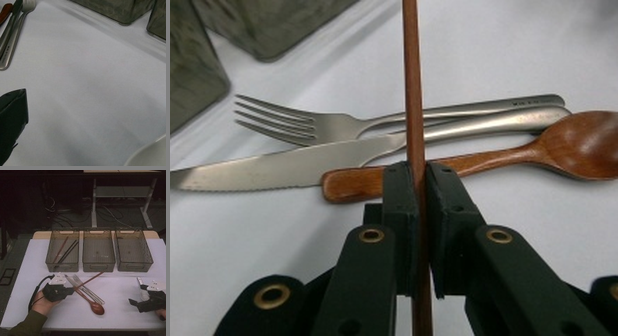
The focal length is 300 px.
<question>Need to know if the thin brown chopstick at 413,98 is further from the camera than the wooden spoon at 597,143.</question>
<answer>no</answer>
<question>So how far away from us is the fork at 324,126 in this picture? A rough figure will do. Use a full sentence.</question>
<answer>In this image, the depth of the fork at 324,126 is roughly 17 cm.</answer>
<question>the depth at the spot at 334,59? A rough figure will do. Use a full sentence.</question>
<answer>Along the camera's viewing axis, the spot at 334,59 is 20 cm out.</answer>
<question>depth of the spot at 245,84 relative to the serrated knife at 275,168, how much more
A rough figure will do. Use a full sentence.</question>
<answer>The depth gap between the serrated knife at 275,168 and the farther spot at 245,84 is 3 cm.</answer>
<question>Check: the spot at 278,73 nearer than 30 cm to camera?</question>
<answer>yes</answer>
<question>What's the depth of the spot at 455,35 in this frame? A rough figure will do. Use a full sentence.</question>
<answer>The depth at the spot at 455,35 is 22 cm.</answer>
